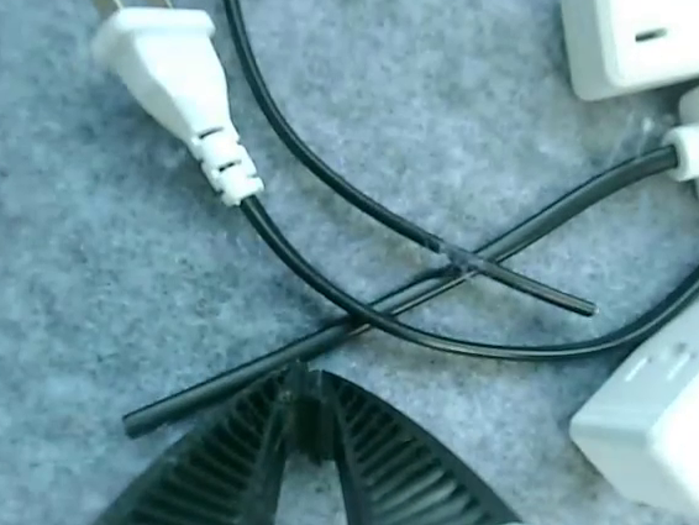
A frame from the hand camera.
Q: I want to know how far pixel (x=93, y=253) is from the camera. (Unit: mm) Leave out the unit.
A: 116
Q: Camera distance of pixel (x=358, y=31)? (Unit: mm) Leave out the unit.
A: 126
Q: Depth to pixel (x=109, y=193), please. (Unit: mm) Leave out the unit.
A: 118
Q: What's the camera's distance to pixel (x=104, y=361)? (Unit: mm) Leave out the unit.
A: 114
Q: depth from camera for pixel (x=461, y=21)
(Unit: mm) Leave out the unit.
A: 129
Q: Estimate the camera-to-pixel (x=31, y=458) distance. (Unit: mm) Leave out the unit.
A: 111
